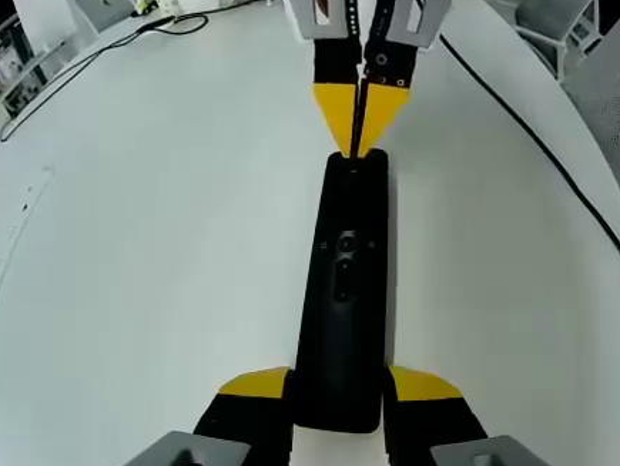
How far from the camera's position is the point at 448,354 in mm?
124

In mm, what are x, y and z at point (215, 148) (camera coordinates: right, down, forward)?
(-74, -64, 220)

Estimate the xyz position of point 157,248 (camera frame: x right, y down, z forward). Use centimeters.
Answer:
(-10.0, 1.1, 17.9)

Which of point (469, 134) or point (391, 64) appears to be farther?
point (469, 134)

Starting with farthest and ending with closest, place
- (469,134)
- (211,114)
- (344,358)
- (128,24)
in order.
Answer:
1. (128,24)
2. (211,114)
3. (469,134)
4. (344,358)

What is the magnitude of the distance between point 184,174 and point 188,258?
0.240 feet

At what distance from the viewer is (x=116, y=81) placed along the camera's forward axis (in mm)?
360

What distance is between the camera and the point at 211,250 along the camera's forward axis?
173 millimetres

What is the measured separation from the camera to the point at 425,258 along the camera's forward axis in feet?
0.496

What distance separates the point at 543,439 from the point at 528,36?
1530 millimetres

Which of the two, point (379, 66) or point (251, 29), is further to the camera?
point (251, 29)

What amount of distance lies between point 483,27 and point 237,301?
478 millimetres

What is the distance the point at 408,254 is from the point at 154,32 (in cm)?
68.5

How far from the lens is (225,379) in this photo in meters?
0.133

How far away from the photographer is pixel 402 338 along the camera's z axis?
0.132m

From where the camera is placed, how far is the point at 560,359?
0.107 metres

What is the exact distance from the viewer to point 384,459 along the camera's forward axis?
4.07 inches

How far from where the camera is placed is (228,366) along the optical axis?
0.136m

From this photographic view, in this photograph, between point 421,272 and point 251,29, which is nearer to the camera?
point 421,272

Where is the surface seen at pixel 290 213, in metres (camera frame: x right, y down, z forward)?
(-0.012, -0.012, 0.178)

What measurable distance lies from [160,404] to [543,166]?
29.4 cm

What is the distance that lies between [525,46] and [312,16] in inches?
15.15

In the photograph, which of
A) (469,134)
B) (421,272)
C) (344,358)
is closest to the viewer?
(344,358)
